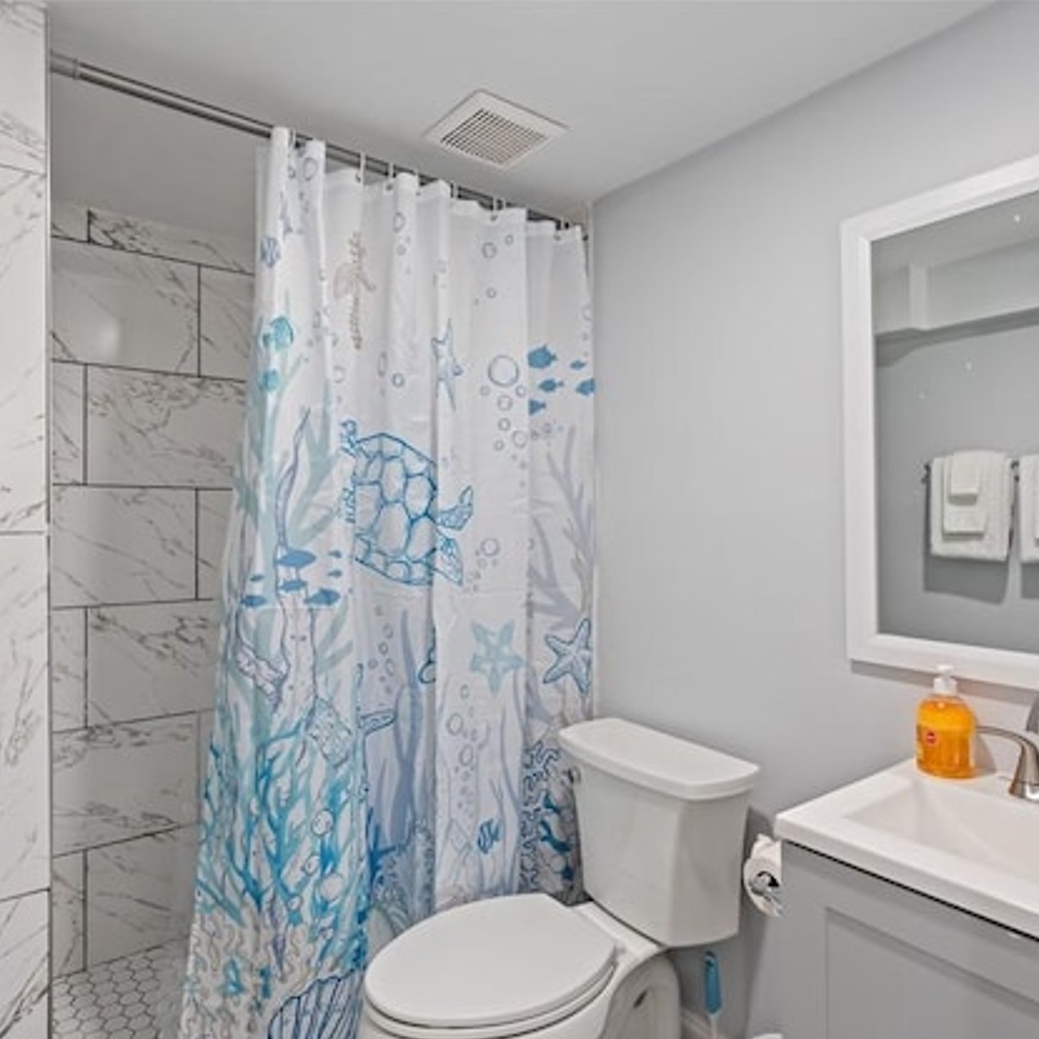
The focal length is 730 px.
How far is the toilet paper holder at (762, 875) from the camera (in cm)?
150.8
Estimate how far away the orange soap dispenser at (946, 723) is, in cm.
128.9
